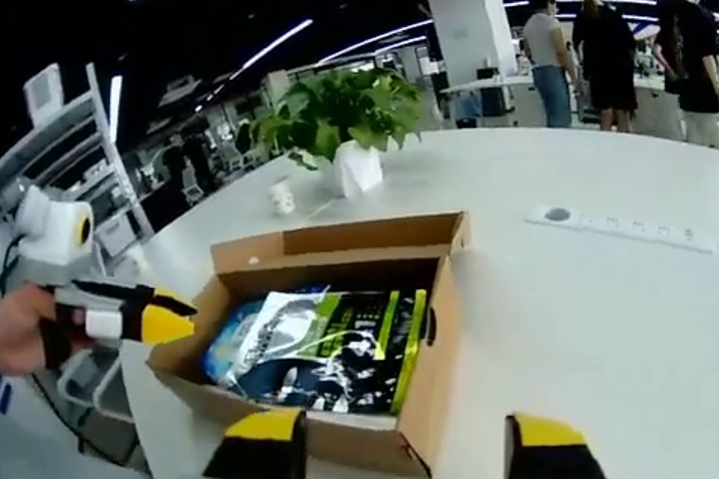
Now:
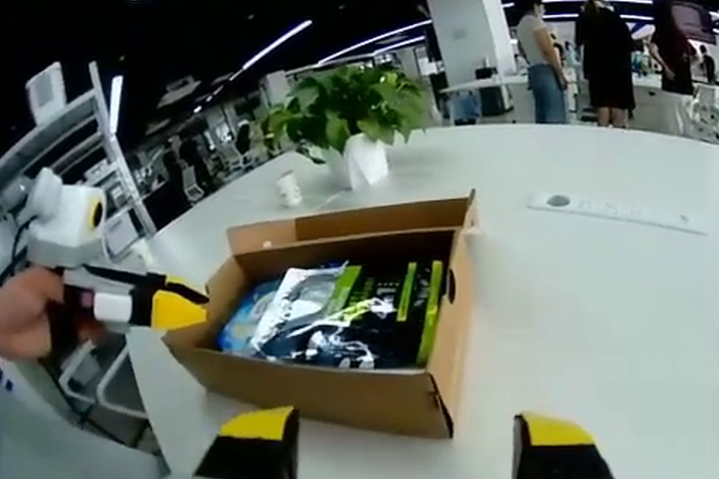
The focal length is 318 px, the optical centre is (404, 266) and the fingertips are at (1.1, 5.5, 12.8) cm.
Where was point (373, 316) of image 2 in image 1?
[350, 353]
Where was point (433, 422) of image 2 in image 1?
[409, 467]
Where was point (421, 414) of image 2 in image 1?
[397, 461]
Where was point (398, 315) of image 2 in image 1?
[376, 352]
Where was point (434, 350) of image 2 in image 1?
[408, 400]
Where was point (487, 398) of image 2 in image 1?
[473, 424]
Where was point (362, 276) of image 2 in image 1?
[341, 306]
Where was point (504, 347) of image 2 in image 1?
[493, 369]
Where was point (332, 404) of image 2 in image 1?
[312, 440]
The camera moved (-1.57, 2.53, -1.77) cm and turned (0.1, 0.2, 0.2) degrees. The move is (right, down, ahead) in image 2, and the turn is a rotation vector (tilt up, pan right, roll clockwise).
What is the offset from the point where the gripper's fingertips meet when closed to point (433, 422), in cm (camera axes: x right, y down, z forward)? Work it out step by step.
Match in image 1: (409, 467)
Lens distortion: too large to triangulate
Estimated depth ≈ 19.6 cm
Right of the camera ≈ 2.0 cm
Down from the camera ≈ 10.5 cm
Offset = (right, down, depth) − fingertips = (2.0, 10.5, 19.6) − (1.1, 5.5, 12.8) = (0.9, 5.0, 6.8) cm
Is that point where the fingertips would close? no
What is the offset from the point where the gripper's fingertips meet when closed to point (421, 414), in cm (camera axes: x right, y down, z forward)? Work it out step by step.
Match in image 1: (397, 461)
Lens distortion: too large to triangulate
Estimated depth ≈ 19.1 cm
Right of the camera ≈ 1.1 cm
Down from the camera ≈ 9.7 cm
Offset = (right, down, depth) − fingertips = (1.1, 9.7, 19.1) − (1.1, 5.5, 12.8) = (0.0, 4.2, 6.3) cm
Is that point where the fingertips would close? no
